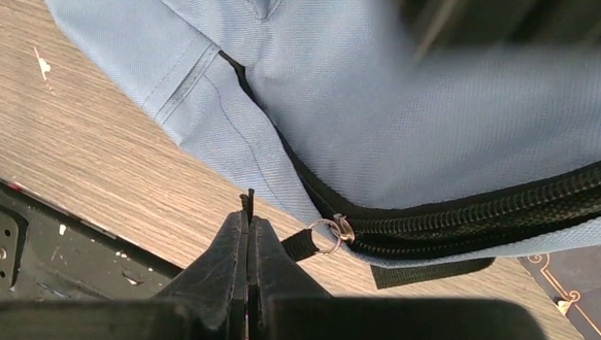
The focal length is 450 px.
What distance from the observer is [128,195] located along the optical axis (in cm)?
30.7

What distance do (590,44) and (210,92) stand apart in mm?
183

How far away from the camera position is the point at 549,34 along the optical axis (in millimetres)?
212

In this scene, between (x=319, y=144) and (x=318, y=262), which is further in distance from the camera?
(x=318, y=262)

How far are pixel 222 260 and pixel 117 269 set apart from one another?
0.257 metres

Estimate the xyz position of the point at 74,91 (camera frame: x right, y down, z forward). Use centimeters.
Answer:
(-15.9, -5.6, 30.1)

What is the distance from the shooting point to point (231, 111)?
25.1cm

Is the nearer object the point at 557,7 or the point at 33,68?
the point at 557,7

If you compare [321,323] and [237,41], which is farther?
[237,41]

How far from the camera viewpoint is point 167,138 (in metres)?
0.289

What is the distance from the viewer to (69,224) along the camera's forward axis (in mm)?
327

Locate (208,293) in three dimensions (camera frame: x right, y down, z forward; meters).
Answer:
(-0.017, 0.023, 0.082)

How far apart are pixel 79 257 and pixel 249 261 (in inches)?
11.06

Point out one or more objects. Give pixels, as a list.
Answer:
- metal ring (329,232)
- zipper (519,201)

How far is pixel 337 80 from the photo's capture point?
23.6 cm

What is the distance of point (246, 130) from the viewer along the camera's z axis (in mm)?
251

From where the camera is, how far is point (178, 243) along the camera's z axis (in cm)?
30.5
